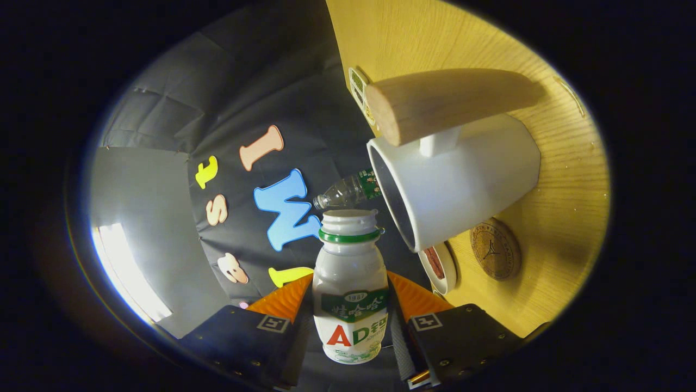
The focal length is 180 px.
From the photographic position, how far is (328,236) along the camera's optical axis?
108 mm

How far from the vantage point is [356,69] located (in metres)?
0.308

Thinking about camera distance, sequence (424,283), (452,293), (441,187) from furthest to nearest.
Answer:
(424,283)
(452,293)
(441,187)

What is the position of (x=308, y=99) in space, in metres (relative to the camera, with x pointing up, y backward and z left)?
(0.666, -0.820, 0.251)

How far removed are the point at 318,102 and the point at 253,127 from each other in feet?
1.446

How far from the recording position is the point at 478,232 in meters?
0.156

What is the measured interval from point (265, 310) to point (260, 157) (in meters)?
0.989

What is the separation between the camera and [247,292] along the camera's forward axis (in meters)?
0.864

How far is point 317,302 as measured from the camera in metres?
0.103

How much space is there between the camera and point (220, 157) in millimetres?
918

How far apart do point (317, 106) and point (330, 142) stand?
0.909 ft

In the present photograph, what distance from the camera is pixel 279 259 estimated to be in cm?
81.5

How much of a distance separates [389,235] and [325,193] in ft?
1.430

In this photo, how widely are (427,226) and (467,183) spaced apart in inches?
1.10

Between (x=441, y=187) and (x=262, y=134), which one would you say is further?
(x=262, y=134)

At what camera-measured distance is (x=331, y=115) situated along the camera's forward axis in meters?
0.804

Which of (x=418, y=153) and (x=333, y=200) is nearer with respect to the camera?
(x=418, y=153)

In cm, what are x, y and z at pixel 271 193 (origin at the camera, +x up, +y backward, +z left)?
(5.5, -84.6, 42.1)

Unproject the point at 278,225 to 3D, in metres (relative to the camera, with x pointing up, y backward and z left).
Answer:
(-0.130, -0.827, 0.374)

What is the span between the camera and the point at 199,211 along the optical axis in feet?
3.175

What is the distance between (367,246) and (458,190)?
0.067 m

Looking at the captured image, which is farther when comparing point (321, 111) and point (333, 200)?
point (321, 111)

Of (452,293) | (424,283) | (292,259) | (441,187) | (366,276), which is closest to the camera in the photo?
(441,187)
